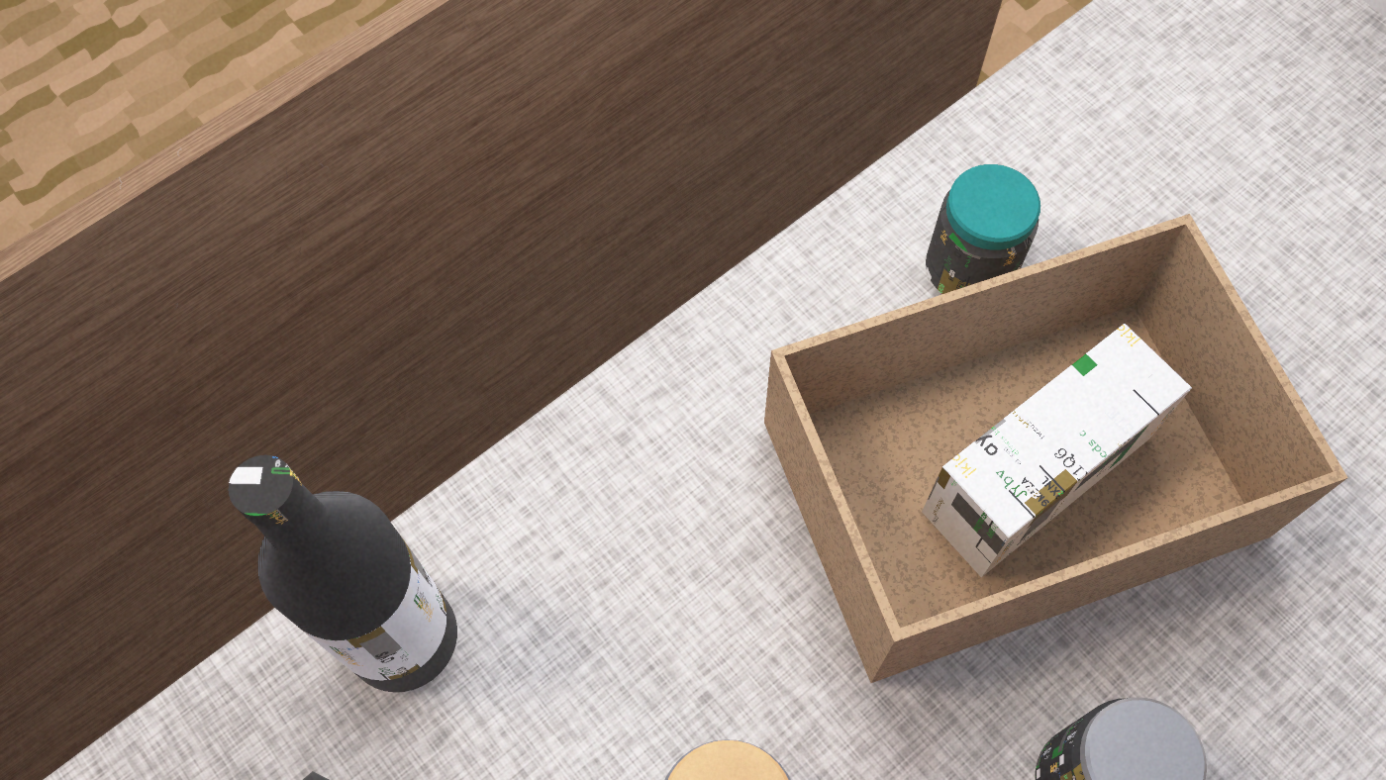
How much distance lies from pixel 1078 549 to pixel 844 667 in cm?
18.3

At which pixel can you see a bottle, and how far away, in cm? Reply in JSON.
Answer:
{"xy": [346, 577], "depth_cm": 67.6}

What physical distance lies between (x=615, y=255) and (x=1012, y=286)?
547mm

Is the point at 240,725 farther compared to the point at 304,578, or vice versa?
the point at 240,725

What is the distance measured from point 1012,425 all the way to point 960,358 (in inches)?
4.67

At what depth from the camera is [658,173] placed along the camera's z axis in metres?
1.25

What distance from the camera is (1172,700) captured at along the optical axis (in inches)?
33.59

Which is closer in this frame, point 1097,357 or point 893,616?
point 893,616

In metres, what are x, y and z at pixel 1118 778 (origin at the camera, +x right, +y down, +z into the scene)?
(0.237, 0.216, 0.720)

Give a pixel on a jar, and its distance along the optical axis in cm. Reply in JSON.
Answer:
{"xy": [982, 227], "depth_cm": 89.1}

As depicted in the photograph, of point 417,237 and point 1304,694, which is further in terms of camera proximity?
point 417,237

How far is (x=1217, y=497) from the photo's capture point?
2.976ft

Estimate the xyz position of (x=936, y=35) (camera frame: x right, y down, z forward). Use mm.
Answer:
(272, -397, 1447)

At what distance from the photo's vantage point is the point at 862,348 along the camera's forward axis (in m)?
0.86

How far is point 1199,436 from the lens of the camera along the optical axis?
926 millimetres

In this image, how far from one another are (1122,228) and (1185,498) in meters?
0.22

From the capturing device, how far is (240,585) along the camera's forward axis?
1291mm

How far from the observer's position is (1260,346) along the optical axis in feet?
2.71

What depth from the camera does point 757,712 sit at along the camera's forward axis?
0.85 m
